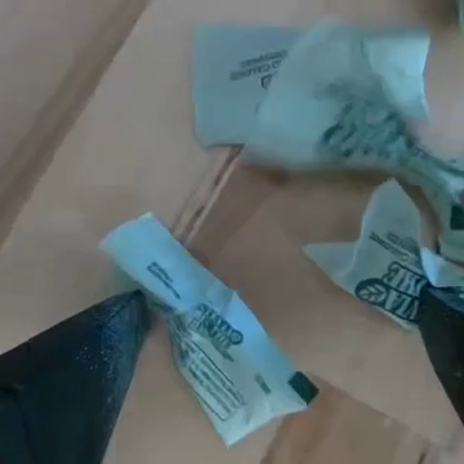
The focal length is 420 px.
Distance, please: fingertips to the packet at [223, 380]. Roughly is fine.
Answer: 3 centimetres.
